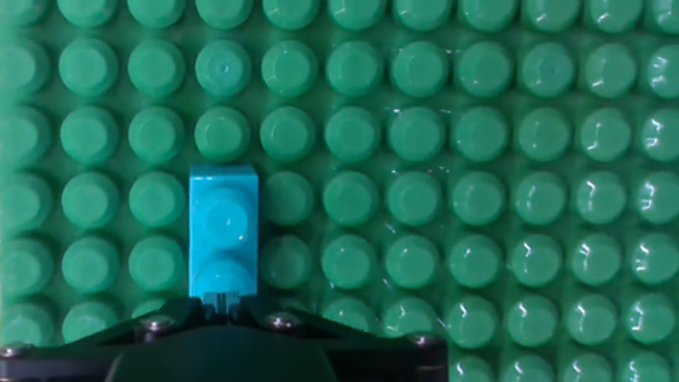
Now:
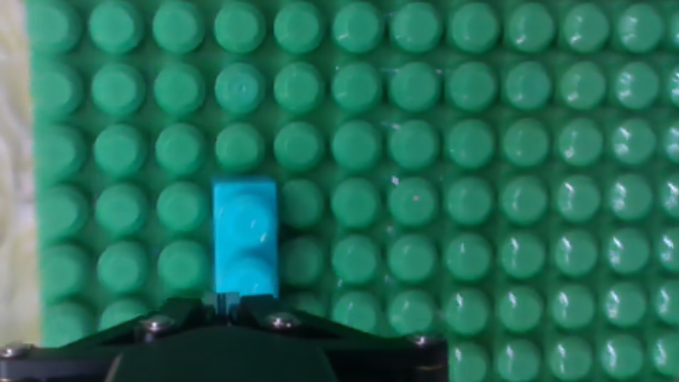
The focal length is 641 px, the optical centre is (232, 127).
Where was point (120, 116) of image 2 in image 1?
[89, 97]
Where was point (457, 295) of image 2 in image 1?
[461, 303]
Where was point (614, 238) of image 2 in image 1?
[640, 244]
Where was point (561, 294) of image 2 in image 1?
[578, 305]
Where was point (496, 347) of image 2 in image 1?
[502, 362]
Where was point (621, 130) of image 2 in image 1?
[652, 122]
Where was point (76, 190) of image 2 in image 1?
[39, 178]
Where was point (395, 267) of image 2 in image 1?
[391, 270]
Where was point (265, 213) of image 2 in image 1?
[243, 209]
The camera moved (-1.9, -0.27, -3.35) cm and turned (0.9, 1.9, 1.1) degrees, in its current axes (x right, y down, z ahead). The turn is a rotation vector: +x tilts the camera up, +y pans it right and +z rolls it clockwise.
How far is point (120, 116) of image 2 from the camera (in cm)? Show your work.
Match in image 1: (89, 97)
Lens distortion: small
Without the rotation = (89, 97) rotated by (-0.9, -1.9, -1.1) degrees = (66, 110)
Shift in x = 66 − 120 = -54 px
Pixels from centre = 66 − 232 = -166 px
Depth = (focal length × move right − pixels from centre × move ahead) / shift = (641 × (-1.9) − (-166) × (-3.35)) / (-54) = (-1217.9 − 556.1) / (-54) = -1774 / (-54) = 32.9 cm
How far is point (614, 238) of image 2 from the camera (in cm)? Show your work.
Match in image 1: (640, 244)
Lens distortion: small
Without the rotation = (640, 244) rotated by (-0.9, -1.9, -1.1) degrees = (614, 244)
Shift in y = 244 − 238 = 6 px, too small to triangulate
Estimated depth ≈ 36.9 cm
